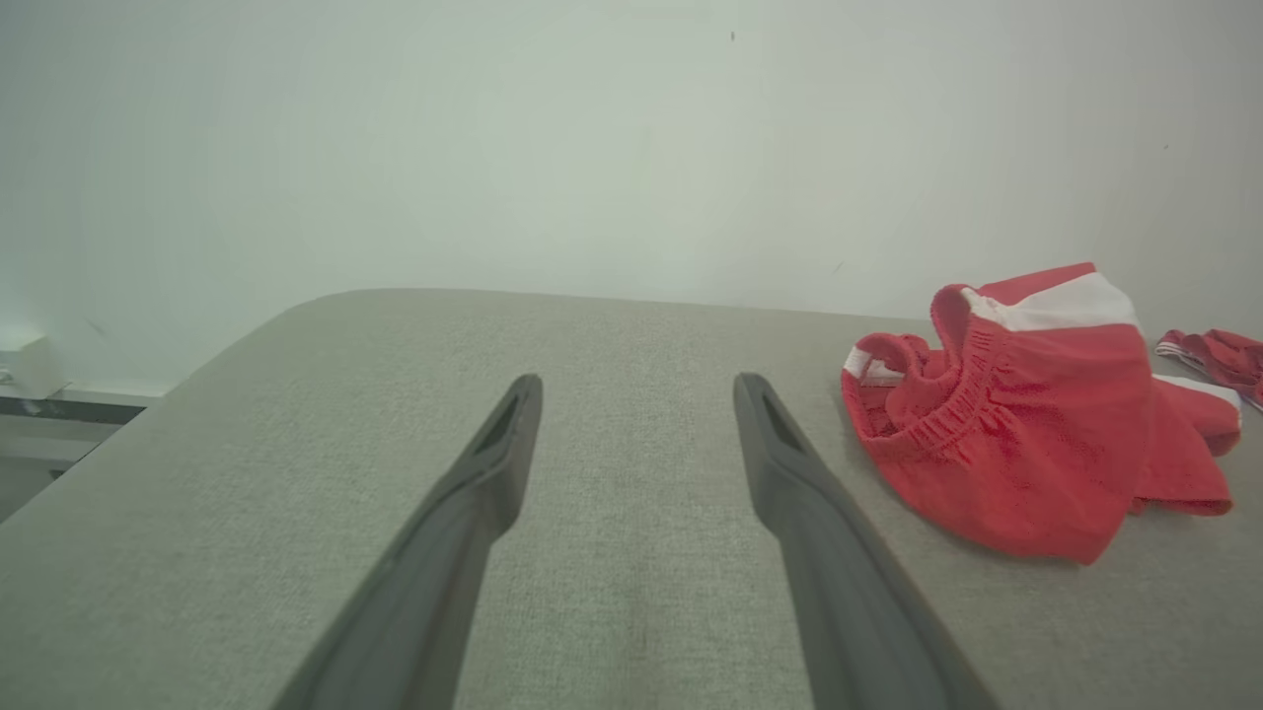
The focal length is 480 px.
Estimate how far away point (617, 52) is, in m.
0.504
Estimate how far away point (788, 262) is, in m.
0.614
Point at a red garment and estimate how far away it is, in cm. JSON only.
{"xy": [1023, 427], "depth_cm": 22.6}
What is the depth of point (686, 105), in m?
0.528
